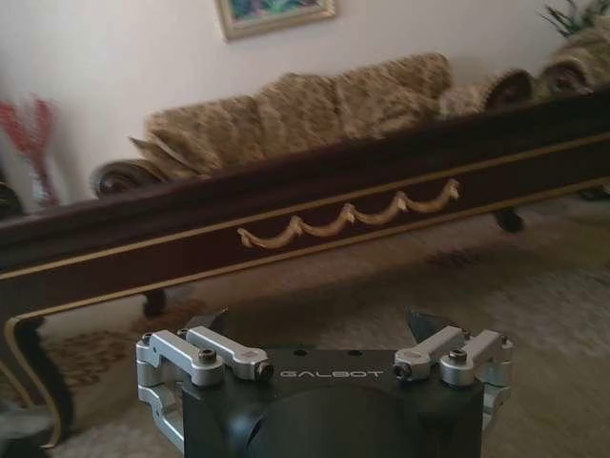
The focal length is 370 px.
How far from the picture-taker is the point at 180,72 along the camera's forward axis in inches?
104.02

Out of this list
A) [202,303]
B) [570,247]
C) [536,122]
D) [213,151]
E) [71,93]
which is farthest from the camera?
[71,93]

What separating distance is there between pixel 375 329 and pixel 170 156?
1.495 metres

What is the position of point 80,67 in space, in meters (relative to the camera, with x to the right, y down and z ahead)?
(-1.551, -1.163, 2.598)

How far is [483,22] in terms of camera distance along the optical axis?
2671 millimetres

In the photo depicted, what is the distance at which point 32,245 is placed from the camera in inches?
28.85

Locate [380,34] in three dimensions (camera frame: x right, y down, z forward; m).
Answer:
(0.576, -1.419, 2.659)

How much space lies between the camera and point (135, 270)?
758mm

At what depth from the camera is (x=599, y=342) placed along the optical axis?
77.0cm

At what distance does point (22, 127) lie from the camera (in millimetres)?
2470

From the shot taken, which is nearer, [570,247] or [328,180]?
[328,180]

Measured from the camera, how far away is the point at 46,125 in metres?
2.583

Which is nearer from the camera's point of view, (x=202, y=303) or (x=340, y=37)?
(x=202, y=303)

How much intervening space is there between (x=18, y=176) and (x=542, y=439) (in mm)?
3336

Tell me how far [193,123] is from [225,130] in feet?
0.703

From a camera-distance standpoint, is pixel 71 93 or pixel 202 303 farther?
pixel 71 93

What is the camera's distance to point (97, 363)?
3.951 ft

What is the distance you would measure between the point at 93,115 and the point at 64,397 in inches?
94.14

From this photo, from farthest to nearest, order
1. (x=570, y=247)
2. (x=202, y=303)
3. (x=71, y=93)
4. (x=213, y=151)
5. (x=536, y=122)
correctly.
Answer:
1. (x=71, y=93)
2. (x=213, y=151)
3. (x=202, y=303)
4. (x=570, y=247)
5. (x=536, y=122)

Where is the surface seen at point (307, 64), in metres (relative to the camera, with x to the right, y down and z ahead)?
(0.049, -1.210, 2.676)

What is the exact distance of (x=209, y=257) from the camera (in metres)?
0.761

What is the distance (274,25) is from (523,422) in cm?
272.5

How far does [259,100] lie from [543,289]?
6.614 ft
